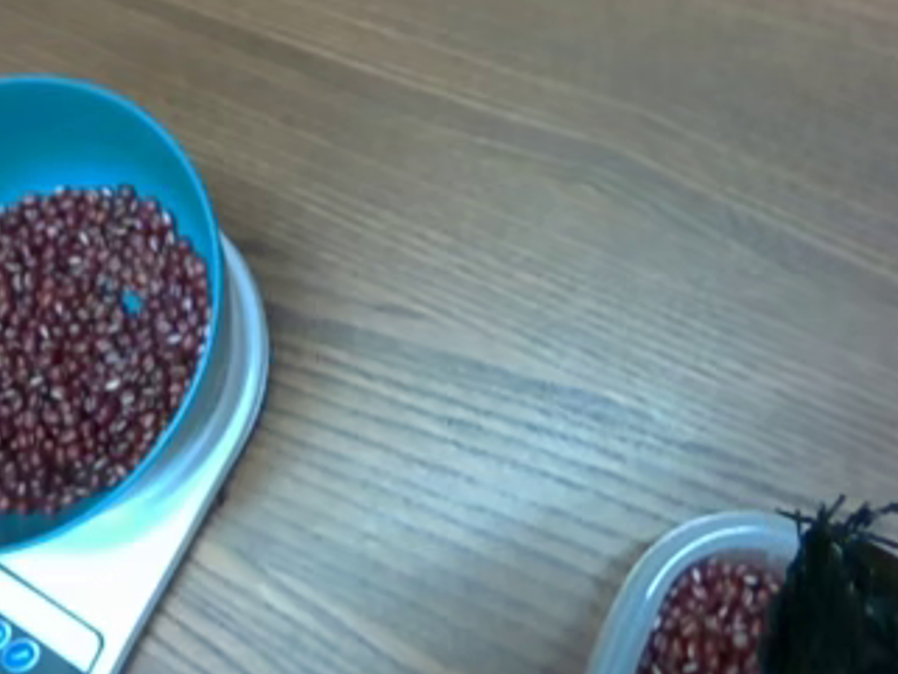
How should I move — left/right, up/down — so the gripper aims at the white scale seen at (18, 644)? Measure in inches. Answer in JSON. Positive means right and down. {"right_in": -5.1, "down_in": 8.6}
Identify whether the blue bowl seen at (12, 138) is left or right of the gripper in the image. Answer in JSON. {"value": "left"}
20 inches forward along the gripper axis — would that still leave it short of the blue bowl? Answer in JSON. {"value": false}
Robot self-check: advance 10 inches in gripper direction; still short of the white scale? Answer in JSON. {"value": false}
